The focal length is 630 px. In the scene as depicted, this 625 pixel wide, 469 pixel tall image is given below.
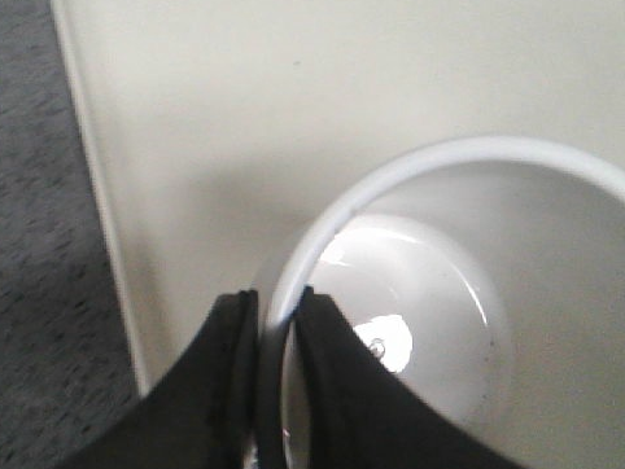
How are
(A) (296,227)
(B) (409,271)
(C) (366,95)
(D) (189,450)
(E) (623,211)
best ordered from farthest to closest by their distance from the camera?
(C) (366,95) → (A) (296,227) → (B) (409,271) → (E) (623,211) → (D) (189,450)

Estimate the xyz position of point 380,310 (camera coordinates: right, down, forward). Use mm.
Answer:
(20, 22, 190)

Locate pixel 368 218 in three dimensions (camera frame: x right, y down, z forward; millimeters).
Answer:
(16, -5, 188)

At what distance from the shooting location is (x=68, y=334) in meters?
0.23

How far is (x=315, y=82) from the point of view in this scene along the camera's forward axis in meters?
0.28

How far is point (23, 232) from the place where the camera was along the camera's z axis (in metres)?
0.23

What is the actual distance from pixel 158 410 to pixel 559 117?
0.29 m

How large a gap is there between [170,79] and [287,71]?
53mm

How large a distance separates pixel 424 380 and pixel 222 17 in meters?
0.18

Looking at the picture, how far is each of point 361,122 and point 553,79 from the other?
110 mm

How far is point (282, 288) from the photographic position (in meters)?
0.12

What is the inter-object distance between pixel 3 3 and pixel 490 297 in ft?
0.72

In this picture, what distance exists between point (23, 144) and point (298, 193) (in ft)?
0.37

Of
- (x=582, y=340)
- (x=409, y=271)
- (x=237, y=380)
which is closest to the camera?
(x=237, y=380)

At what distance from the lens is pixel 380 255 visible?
0.19 meters

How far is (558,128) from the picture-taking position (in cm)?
32.0

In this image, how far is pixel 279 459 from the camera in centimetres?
11.0

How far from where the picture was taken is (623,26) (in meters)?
0.35

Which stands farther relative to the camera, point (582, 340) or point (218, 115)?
point (218, 115)

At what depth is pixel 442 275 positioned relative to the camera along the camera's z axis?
191 mm

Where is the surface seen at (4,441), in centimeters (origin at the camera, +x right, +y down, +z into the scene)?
(-10.5, 7.0, 21.8)

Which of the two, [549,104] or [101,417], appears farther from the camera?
[549,104]

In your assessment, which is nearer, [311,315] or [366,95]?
[311,315]
